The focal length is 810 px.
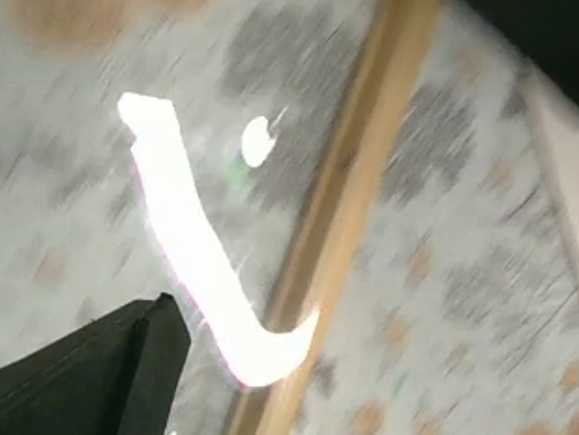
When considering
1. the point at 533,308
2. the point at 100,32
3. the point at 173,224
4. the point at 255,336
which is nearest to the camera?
the point at 100,32

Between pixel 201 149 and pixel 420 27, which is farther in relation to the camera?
pixel 420 27

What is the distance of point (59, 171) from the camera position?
11.74 inches

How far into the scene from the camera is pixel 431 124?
0.368 meters

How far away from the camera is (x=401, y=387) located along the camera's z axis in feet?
1.258

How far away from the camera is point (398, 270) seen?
0.371m

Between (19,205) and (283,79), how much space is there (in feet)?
0.361

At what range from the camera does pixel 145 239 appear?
0.316m

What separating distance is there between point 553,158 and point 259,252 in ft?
0.550

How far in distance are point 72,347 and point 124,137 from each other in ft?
0.639

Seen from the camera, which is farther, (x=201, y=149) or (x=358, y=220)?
(x=358, y=220)

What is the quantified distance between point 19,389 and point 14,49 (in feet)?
0.679

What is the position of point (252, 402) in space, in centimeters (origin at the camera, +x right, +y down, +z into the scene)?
(-1.4, 7.8, 34.7)

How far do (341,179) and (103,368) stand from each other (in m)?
0.239

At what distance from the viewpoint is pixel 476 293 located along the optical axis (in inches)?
15.56

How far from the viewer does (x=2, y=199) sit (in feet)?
0.956

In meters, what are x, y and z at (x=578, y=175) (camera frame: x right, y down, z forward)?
(0.154, -0.023, 0.413)

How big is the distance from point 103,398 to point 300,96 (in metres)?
0.231

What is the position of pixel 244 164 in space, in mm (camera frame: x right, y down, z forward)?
(-17, -21, 329)

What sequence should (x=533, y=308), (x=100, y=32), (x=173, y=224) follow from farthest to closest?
(x=533, y=308)
(x=173, y=224)
(x=100, y=32)

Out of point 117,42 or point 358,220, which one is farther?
point 358,220

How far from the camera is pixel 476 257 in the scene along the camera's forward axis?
1.286 ft

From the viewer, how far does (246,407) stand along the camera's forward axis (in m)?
0.346
